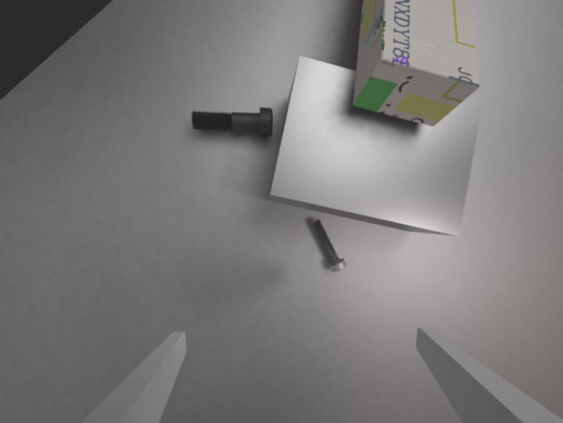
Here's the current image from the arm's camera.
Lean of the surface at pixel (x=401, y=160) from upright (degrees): 90°
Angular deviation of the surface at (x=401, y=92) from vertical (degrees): 17°
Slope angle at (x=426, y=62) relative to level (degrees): 17°
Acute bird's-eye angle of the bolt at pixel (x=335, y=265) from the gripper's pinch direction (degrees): 64°
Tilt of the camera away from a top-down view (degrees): 6°
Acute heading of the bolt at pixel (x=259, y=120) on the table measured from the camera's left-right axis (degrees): 0°
